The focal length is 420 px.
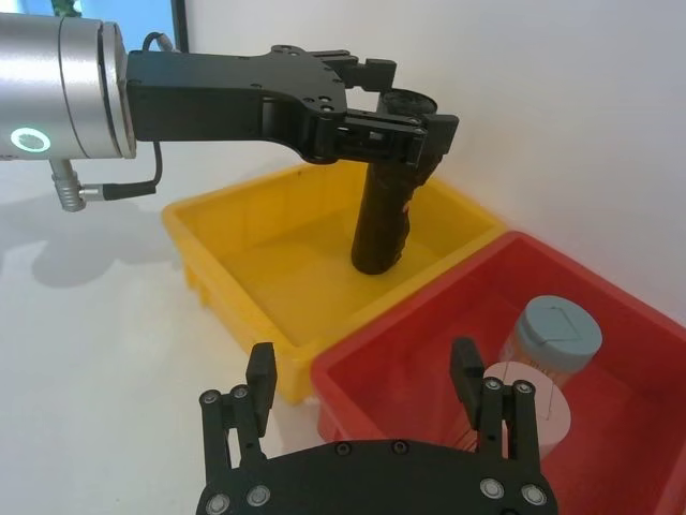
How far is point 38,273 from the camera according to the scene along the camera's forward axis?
0.353 metres

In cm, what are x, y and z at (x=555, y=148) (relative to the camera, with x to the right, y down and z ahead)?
(17.2, -8.9, 34.2)

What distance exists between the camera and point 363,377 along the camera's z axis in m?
0.285

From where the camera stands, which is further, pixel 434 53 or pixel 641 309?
pixel 434 53

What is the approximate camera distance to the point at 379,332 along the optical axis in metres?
0.264

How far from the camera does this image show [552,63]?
32.1 centimetres

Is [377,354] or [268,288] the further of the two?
[268,288]

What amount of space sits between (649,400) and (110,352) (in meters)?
0.413

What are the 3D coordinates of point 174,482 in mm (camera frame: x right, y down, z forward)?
(-105, 138, 256)

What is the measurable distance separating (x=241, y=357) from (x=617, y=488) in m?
0.267

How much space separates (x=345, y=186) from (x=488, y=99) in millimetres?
159

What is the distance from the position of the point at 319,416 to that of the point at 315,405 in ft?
0.103

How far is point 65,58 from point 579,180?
346 mm

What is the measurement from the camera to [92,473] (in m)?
0.256

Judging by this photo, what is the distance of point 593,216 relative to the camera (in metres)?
0.341

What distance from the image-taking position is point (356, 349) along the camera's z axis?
0.827 feet

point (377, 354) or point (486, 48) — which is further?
point (486, 48)

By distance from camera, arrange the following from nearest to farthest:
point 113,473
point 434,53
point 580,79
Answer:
1. point 113,473
2. point 580,79
3. point 434,53

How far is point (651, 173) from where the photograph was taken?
303 millimetres

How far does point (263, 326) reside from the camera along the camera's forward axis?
25.7 centimetres

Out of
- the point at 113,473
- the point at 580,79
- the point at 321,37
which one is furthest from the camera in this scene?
the point at 321,37

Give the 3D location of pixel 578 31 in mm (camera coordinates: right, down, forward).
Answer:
(168, -163, 301)

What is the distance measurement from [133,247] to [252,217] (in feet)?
0.366
